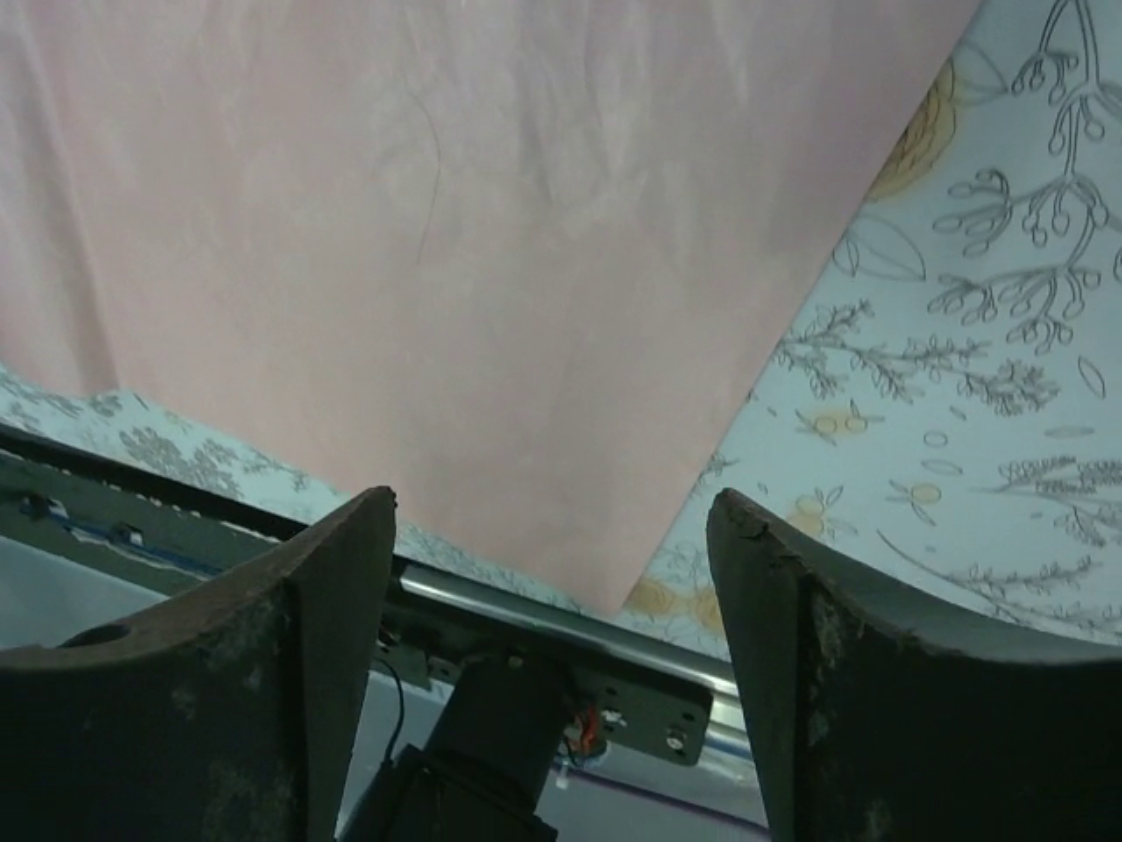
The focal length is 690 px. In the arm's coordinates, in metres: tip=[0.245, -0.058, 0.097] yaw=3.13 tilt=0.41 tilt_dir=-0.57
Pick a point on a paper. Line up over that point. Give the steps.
Paper: pixel (474, 255)
Going straight down, the gripper lands at: (648, 311)
Offset right in the picture ≈ -0.060 m
Offset up in the picture ≈ 0.009 m
Picture right, in the arm's axes = (cos(yaw), sin(yaw)) = (cos(3.13), sin(3.13)) = (-1.000, 0.012)
Picture up, in the arm's axes = (-sin(yaw), cos(yaw)) = (-0.012, -1.000)
Move = offset right × picture right + offset up × picture up = -0.060 × (-1.000, 0.012) + 0.009 × (-0.012, -1.000) = (0.060, -0.010) m
New position = tip + move = (0.245, -0.058) + (0.060, -0.010) = (0.305, -0.068) m
Length of the move = √(0.060² + (-0.010)²) = 0.061 m
Lined up already (within 0.02 m)? 0.061 ≥ 0.02, so no
